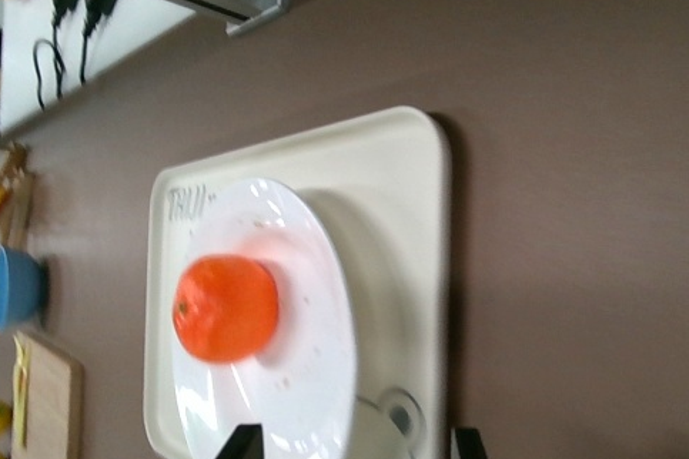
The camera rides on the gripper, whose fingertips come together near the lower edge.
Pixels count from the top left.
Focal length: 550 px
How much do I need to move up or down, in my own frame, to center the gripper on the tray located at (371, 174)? Up by 87 mm
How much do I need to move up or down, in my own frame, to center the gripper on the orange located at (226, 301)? Up by 8 mm
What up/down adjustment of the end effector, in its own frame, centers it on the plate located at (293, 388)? Down by 53 mm
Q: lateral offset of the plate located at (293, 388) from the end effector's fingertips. Left by 56 mm
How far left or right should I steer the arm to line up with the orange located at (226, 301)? Left by 95 mm
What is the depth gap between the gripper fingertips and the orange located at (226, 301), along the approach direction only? Roughly 190 mm
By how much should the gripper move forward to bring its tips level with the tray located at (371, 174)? Roughly 172 mm
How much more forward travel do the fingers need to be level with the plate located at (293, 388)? Roughly 200 mm
